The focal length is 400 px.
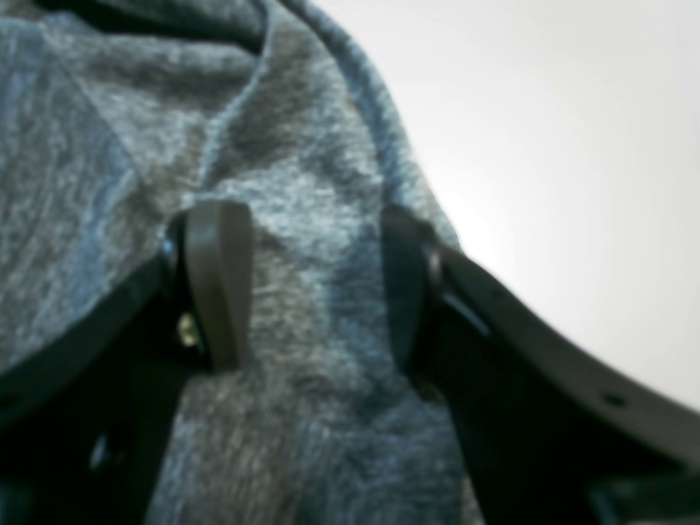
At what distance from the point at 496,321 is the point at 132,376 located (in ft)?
0.218

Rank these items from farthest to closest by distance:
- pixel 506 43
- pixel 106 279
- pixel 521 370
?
pixel 506 43
pixel 106 279
pixel 521 370

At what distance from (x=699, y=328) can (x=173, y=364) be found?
153 millimetres

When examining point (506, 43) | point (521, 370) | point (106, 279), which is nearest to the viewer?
point (521, 370)

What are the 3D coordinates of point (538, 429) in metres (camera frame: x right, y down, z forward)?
(0.028, 0.025, 0.063)

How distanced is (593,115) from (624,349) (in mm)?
80

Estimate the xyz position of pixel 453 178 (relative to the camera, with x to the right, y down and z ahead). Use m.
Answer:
(0.033, -0.027, 0.131)

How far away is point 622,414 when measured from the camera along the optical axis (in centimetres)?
5.4

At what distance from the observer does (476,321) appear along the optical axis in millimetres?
77

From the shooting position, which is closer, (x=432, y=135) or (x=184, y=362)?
(x=184, y=362)

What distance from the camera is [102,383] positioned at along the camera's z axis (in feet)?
0.203

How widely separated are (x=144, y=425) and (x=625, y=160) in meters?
0.165

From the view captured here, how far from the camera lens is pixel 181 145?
0.116 meters

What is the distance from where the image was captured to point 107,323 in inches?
2.71

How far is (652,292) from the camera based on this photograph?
0.132 metres

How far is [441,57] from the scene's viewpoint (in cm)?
14.2

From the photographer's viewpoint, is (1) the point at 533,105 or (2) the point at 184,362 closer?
(2) the point at 184,362

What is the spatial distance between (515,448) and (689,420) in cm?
2.4

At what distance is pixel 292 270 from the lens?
0.112 metres

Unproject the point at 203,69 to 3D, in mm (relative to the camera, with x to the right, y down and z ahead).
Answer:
(-45, -60, 120)

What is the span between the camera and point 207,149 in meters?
0.117

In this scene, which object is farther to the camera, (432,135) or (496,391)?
(432,135)

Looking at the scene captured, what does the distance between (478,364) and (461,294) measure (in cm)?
1.4
